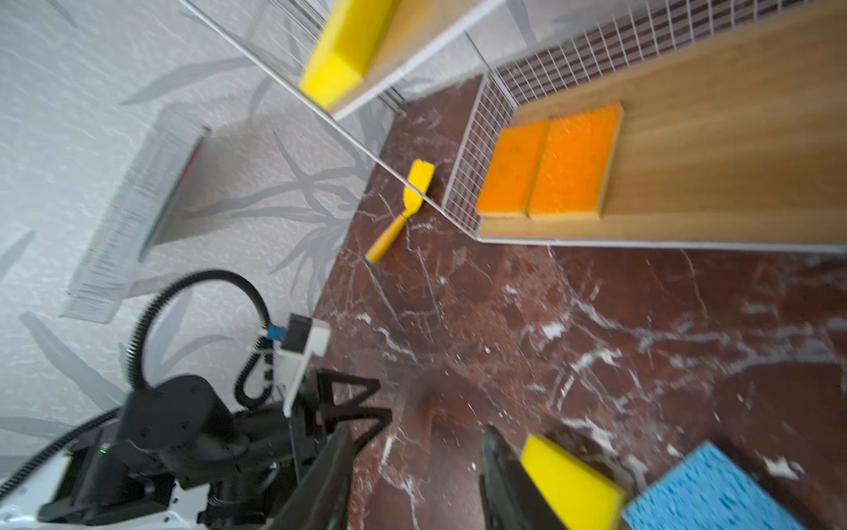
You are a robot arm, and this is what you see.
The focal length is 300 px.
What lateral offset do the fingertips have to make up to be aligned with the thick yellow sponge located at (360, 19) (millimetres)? Around 31 mm left.
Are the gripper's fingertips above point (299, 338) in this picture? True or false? False.
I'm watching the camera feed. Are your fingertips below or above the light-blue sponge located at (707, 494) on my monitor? The fingertips appear above the light-blue sponge located at (707, 494) in the picture.
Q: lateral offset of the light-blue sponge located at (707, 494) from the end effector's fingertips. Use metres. For the light-blue sponge located at (707, 494): 0.190 m right.
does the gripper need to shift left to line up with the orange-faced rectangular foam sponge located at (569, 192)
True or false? false
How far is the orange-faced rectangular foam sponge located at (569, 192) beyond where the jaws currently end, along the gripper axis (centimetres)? Something like 24.7 cm.
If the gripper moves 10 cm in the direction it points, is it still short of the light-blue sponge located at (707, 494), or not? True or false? false
